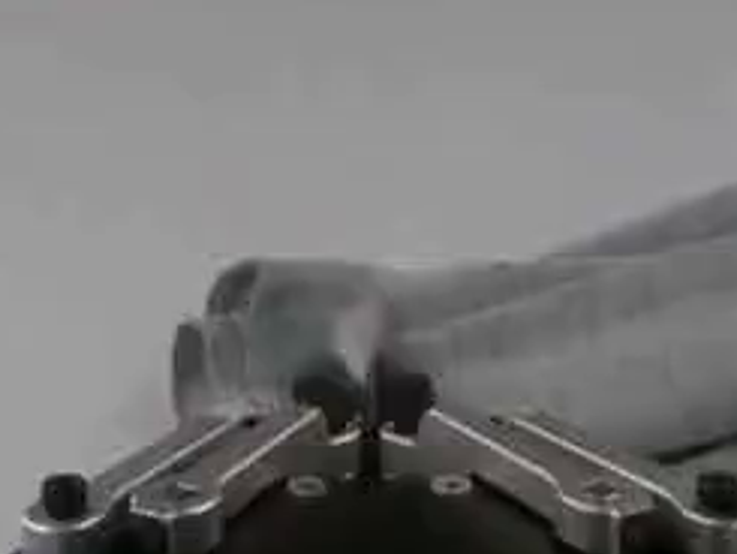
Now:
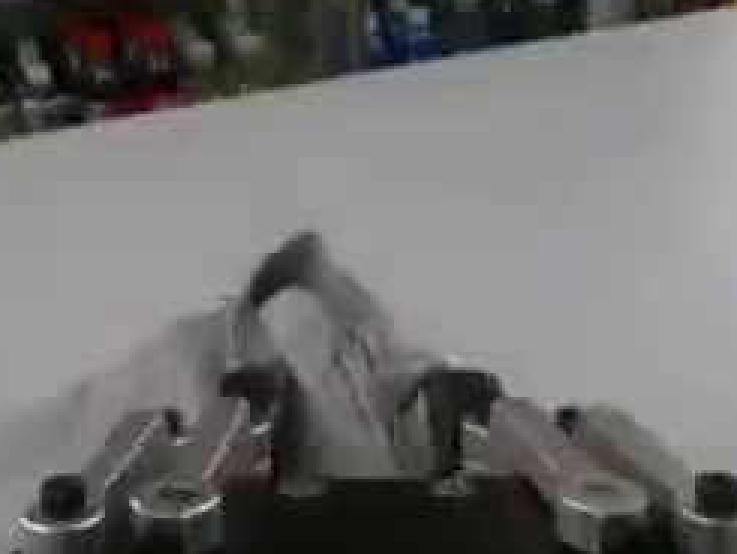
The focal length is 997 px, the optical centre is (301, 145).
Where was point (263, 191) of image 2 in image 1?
out of view
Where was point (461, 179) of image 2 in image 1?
out of view
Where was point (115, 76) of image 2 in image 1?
out of view
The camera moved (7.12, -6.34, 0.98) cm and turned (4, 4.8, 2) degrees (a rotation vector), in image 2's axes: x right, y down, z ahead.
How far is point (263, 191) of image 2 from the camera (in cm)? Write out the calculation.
Same point in image 1: out of view, so can't triangulate
Depth ≈ 47.5 cm
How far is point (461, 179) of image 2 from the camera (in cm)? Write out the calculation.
Same point in image 1: out of view, so can't triangulate
Depth ≈ 47.9 cm
